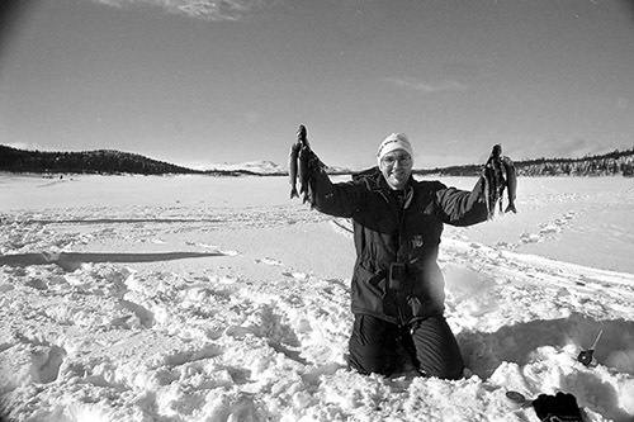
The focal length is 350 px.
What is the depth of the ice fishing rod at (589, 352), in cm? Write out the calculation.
Endpoints: (600, 329), (583, 365)
Actual size ≈ 29.5 cm
Size in pixels = √((600 − 583)² + (365 − 329)²) = 40 px
Distance from the camera = focal length × actual size ÷ size in pixels = 350 × 29.5 ÷ 40 = 258.1 cm
